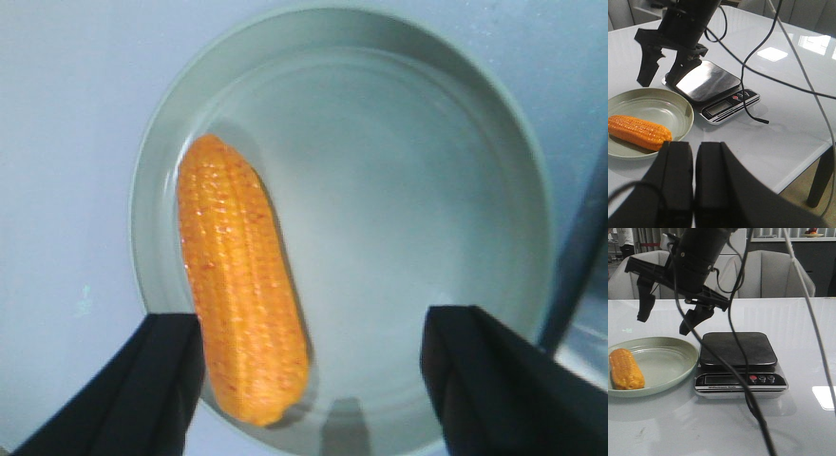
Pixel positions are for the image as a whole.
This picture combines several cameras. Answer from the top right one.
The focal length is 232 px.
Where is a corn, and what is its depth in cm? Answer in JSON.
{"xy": [637, 132], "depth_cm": 39.3}
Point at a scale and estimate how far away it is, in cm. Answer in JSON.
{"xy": [706, 80], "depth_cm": 53.0}
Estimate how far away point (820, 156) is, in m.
0.418
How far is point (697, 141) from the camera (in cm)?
43.4
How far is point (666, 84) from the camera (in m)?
0.547
